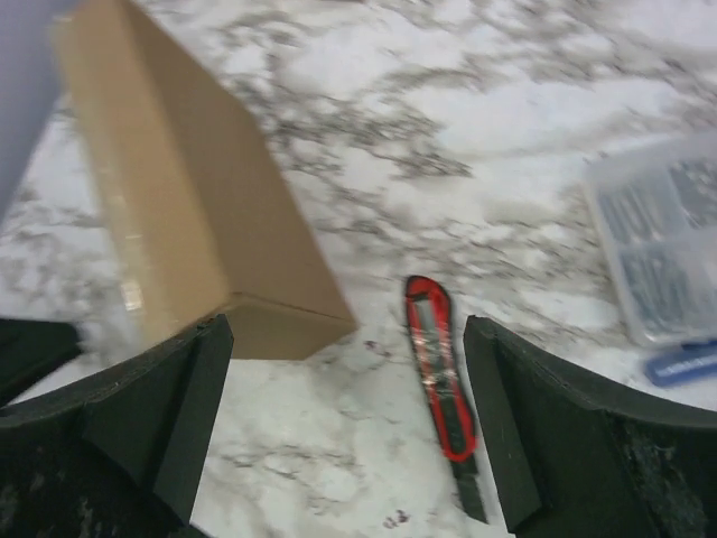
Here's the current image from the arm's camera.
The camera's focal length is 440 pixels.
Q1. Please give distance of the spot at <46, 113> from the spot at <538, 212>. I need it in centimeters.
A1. 66.3

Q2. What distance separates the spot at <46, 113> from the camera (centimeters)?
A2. 61.0

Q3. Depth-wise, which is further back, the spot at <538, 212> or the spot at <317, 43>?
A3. spot at <317, 43>

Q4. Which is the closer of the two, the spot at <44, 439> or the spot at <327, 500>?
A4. spot at <44, 439>

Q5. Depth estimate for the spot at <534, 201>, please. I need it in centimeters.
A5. 36.0

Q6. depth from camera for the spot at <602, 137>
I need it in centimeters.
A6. 35.4

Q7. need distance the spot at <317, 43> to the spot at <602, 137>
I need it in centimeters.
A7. 29.8

